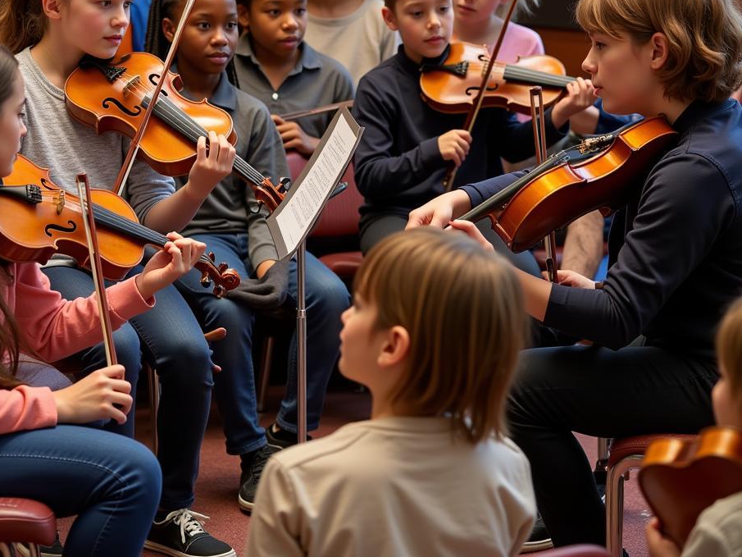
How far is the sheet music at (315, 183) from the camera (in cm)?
552.9
